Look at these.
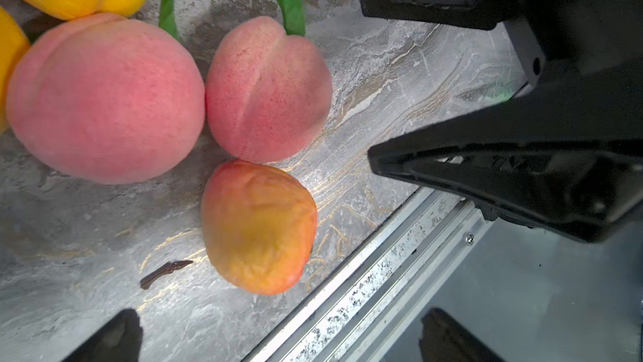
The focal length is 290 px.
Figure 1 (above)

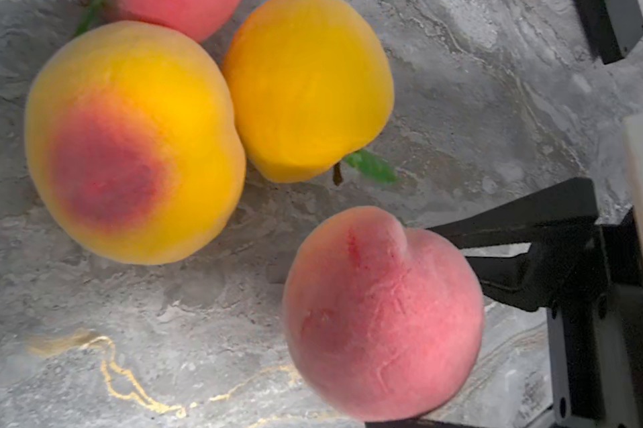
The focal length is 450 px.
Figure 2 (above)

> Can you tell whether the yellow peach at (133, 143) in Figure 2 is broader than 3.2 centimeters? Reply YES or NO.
YES
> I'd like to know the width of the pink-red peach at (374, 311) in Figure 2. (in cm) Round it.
7 centimeters wide.
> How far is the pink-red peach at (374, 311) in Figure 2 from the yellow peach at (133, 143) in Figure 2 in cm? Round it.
It's about 9 centimeters.
